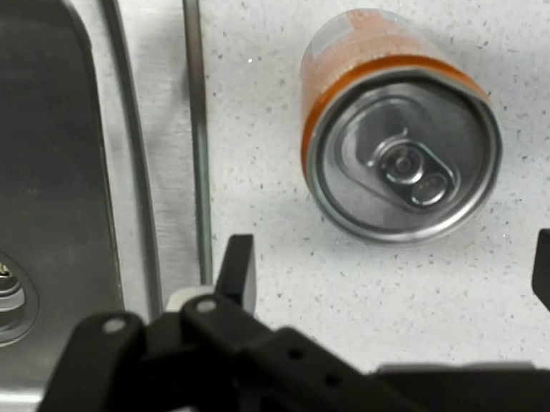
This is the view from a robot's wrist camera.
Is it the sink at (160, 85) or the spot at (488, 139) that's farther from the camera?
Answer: The sink at (160, 85), by depth.
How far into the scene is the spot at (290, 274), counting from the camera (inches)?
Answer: The spot at (290, 274) sits about 11.3 inches away.
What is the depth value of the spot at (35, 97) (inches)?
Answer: I'd estimate 14.7 inches.
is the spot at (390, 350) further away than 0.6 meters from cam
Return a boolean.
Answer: False
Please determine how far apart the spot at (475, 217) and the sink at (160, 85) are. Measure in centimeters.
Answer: Around 17.1 centimeters.
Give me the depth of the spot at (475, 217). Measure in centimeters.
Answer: About 26.8 centimeters from the camera.
